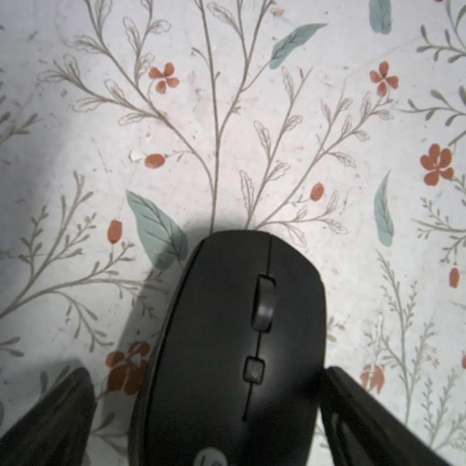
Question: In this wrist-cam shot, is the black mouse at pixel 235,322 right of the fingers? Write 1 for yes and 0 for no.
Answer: 1

